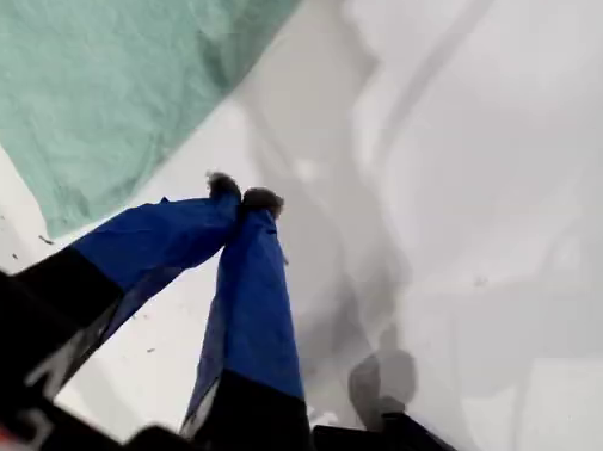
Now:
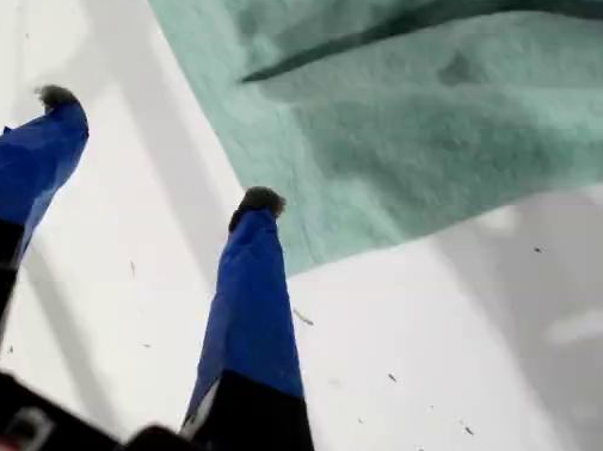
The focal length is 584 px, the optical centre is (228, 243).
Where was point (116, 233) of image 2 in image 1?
out of view
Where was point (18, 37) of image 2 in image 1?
out of view
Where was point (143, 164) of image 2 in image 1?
out of view
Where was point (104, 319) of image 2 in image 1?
out of view
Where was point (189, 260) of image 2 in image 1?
out of view
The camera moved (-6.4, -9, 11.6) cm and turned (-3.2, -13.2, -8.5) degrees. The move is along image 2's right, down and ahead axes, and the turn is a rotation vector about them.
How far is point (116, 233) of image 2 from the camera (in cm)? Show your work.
Match in image 1: out of view, so can't triangulate
Depth ≈ 30.4 cm
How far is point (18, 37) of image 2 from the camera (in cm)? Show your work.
Match in image 1: out of view, so can't triangulate
Depth ≈ 29.7 cm
